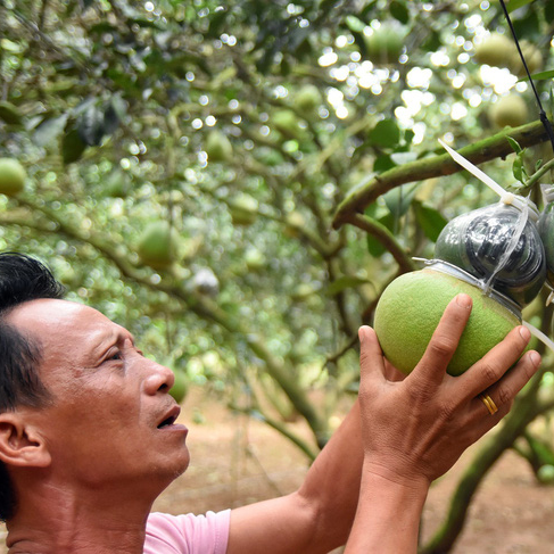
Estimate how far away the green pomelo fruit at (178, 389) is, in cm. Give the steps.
Endpoints: (183, 373), (176, 402)
True size: about 14.1 cm
Size in pixels = sqrt((183 - 176)^2 + (402 - 373)^2) = 30 px
Focal length: about 640 px
Distance = focal length * true size / size in pixels = 640 * 14.1 / 30 = 300.8 cm
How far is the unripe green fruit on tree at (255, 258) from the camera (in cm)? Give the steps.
Endpoints: (255, 247), (255, 272)
True size: about 18.0 cm
Size in pixels = 272 - 247 = 25 px
Distance = focal length * true size / size in pixels = 640 * 18.0 / 25 = 460.8 cm
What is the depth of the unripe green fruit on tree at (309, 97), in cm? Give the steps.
Endpoints: (293, 99), (321, 99)
True size: about 15.8 cm
Size in pixels = 321 - 293 = 28 px
Distance = focal length * true size / size in pixels = 640 * 15.8 / 28 = 361.1 cm
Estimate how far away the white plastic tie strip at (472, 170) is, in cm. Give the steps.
Endpoints: (437, 141), (513, 199)
True size: about 14.0 cm
Size in pixels = sqrt((513 - 437)^2 + (199 - 141)^2) = 96 px
Distance = focal length * true size / size in pixels = 640 * 14.0 / 96 = 93.3 cm
